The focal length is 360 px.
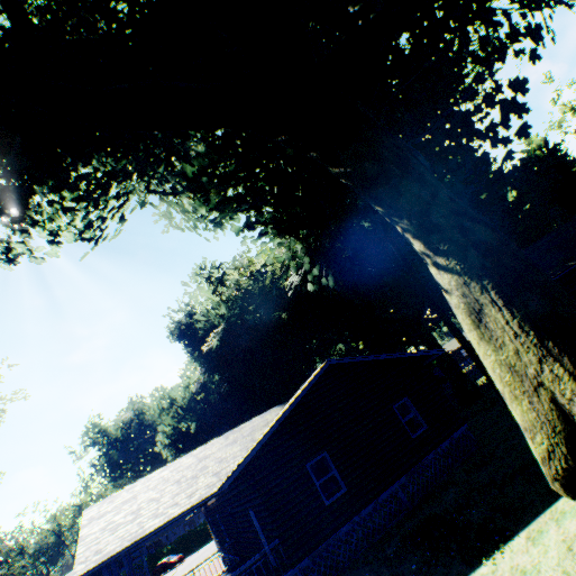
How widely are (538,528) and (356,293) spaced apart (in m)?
18.5

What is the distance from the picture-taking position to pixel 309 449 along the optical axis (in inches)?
578

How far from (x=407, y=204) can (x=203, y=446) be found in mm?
15008

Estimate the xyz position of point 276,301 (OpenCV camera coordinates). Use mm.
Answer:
(-974, 1150, 31943)

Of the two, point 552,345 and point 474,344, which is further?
point 474,344

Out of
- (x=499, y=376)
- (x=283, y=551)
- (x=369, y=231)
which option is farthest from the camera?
(x=369, y=231)

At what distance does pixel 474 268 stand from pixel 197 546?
6899 centimetres

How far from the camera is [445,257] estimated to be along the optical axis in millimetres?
9740

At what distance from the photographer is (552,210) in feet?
187

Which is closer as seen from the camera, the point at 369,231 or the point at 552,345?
the point at 552,345

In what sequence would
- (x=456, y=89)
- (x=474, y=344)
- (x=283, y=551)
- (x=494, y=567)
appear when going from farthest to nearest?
(x=456, y=89)
(x=283, y=551)
(x=474, y=344)
(x=494, y=567)

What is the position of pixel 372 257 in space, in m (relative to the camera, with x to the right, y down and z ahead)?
(6.41, -2.34, 27.01)

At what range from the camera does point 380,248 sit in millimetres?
26436

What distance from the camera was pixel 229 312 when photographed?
3067cm

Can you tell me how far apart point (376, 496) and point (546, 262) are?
12946mm

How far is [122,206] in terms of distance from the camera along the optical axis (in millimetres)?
16012

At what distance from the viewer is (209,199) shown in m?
18.5

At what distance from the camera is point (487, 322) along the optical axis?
923 centimetres

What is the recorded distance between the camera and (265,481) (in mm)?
13660

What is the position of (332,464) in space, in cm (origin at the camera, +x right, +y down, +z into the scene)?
(182, 708, 1460)

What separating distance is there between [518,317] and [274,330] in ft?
83.4

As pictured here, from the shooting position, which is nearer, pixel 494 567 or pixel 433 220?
pixel 494 567

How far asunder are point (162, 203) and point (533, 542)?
23697 millimetres
